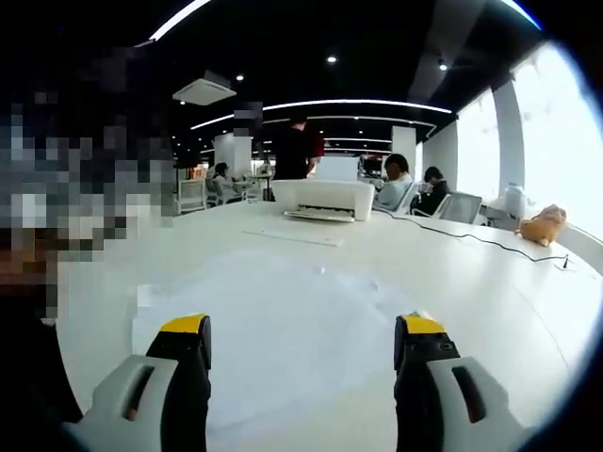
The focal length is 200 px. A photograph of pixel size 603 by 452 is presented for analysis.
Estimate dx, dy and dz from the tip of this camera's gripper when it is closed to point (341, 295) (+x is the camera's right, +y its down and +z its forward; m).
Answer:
(0.047, 0.043, 0.151)

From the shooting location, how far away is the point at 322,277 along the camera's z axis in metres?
0.333

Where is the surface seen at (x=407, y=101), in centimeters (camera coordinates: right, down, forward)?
(212.8, -259.2, 297.6)

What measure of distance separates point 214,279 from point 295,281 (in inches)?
5.48

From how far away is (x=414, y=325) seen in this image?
0.269 feet

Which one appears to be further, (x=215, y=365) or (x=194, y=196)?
(x=194, y=196)

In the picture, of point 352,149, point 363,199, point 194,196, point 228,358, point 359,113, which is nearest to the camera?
point 228,358

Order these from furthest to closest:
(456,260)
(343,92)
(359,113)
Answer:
(359,113), (343,92), (456,260)

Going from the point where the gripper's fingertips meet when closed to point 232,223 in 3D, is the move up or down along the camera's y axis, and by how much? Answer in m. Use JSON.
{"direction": "up", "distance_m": 0.075}

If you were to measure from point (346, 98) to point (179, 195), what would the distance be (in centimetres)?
361.4

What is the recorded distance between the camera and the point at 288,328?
0.209m

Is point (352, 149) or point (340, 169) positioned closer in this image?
point (340, 169)

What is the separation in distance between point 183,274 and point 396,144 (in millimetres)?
5679

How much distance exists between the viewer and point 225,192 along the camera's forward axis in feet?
9.785

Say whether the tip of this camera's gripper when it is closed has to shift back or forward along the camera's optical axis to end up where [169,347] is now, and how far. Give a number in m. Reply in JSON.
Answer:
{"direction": "back", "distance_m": 0.065}

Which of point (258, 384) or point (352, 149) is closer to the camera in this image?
point (258, 384)

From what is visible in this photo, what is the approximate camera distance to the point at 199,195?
289.8 cm

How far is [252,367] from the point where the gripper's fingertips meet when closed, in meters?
0.097

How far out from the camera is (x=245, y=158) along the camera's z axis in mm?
5654

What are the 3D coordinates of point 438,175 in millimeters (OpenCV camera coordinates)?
(1702, -668, 1987)

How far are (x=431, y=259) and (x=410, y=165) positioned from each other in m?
5.413

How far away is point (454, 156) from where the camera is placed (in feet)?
10.660

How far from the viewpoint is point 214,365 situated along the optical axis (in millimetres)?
143

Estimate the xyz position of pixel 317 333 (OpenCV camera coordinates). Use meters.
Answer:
(0.018, 0.118, 0.200)

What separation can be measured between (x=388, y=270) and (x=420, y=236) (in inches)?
12.21

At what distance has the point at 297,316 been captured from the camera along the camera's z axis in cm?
23.0

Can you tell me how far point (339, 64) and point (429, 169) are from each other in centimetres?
220.1
